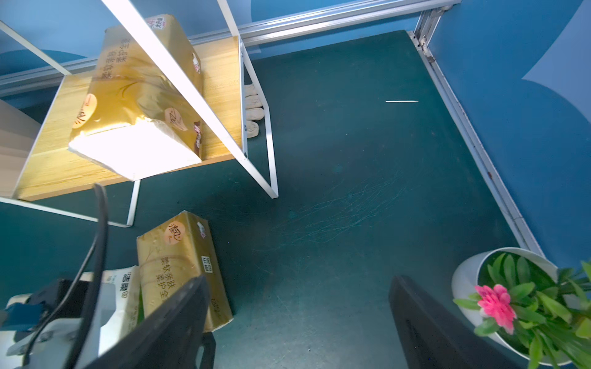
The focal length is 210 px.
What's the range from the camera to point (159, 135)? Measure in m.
0.193 metres
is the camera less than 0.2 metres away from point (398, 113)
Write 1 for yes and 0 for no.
0
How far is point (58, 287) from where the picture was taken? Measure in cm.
16.3 centimetres
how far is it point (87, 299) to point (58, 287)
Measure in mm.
25 millimetres
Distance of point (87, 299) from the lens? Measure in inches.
6.4 inches
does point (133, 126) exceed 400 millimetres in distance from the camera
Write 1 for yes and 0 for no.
0
